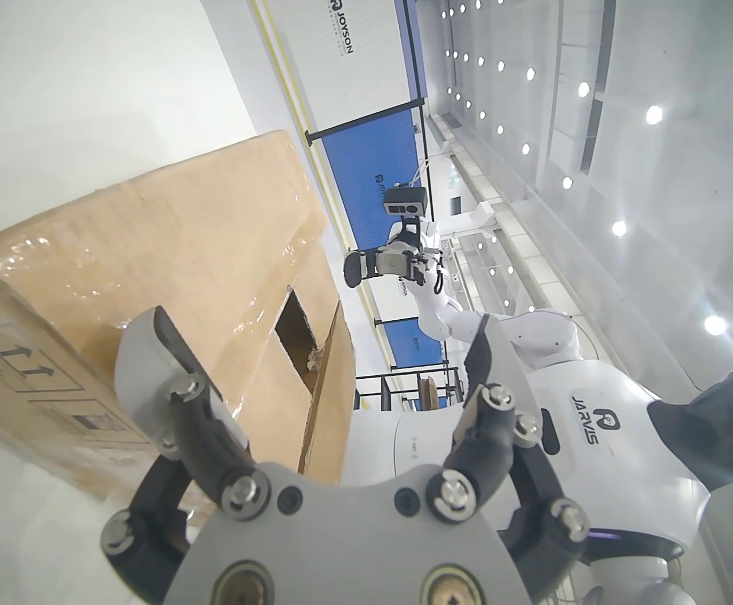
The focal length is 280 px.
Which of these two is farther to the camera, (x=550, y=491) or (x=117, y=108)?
(x=117, y=108)

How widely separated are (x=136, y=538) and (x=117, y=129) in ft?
1.236

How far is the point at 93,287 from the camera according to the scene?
9.1 centimetres

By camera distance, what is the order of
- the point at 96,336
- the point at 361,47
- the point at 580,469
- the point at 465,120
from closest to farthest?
the point at 96,336 < the point at 580,469 < the point at 361,47 < the point at 465,120

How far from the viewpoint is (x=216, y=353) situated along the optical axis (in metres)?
0.144

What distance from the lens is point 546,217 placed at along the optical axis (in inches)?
202.89

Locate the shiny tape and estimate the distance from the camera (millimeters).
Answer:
(69, 256), 85 millimeters

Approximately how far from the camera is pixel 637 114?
3191 mm

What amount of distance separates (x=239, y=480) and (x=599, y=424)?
0.490 metres

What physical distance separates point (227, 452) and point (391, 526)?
41 mm

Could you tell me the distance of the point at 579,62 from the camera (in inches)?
141.95

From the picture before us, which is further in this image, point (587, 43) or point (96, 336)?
point (587, 43)

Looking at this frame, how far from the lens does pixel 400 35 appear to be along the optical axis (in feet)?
6.748

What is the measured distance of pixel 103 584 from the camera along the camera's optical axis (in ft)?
0.589

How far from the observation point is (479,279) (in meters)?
5.940

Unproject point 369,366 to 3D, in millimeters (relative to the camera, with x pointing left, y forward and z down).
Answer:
(-266, 3847, 825)

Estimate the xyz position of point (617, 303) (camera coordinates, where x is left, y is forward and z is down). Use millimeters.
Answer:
(-4170, 4057, -55)

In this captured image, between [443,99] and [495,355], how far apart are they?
8.120 meters
